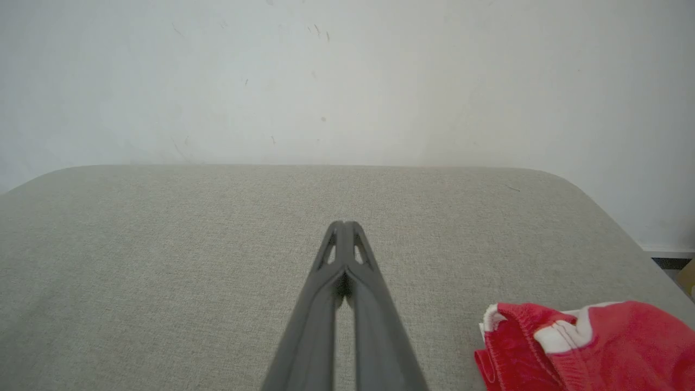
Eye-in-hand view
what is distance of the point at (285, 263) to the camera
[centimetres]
The z-distance from the camera to the point at (285, 263) is 27.3 cm.
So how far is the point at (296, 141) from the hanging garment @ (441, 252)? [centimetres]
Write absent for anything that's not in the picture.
absent
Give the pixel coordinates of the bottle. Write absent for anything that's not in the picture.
absent
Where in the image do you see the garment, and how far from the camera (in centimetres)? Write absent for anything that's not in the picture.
(597, 347), 14.8 cm
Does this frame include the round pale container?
No
